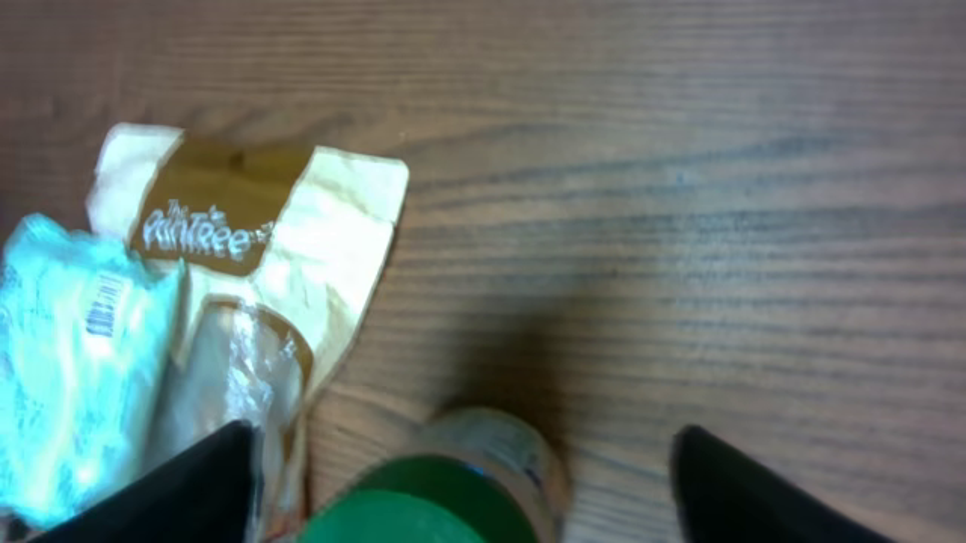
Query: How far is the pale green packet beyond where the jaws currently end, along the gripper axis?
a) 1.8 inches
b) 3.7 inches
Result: b
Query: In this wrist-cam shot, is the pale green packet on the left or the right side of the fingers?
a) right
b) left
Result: b
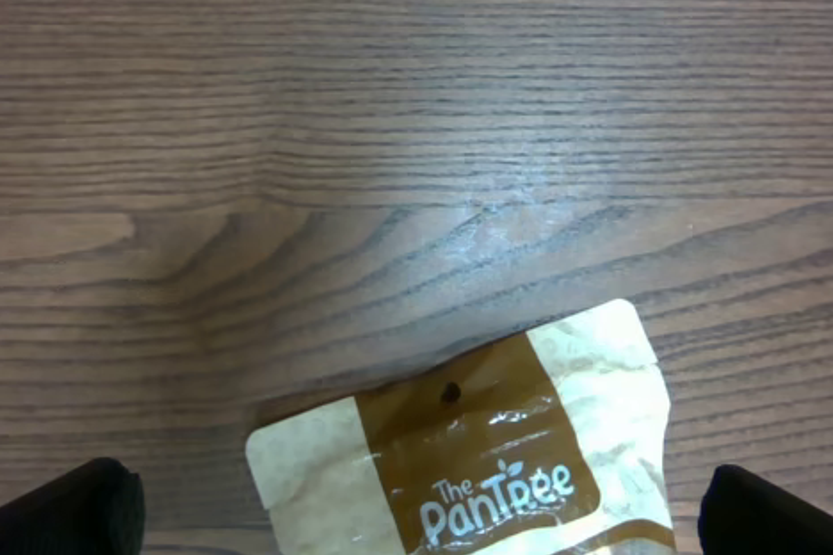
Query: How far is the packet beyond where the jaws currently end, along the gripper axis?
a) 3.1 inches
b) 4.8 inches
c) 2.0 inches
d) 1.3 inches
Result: a
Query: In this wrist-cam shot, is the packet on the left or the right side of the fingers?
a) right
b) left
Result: a
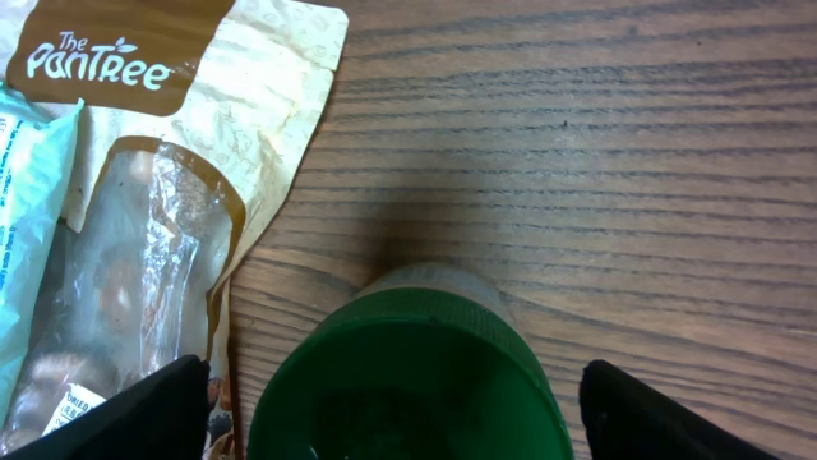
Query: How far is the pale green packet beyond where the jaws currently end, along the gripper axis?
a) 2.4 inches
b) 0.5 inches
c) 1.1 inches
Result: a
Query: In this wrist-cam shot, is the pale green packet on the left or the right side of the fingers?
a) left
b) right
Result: a
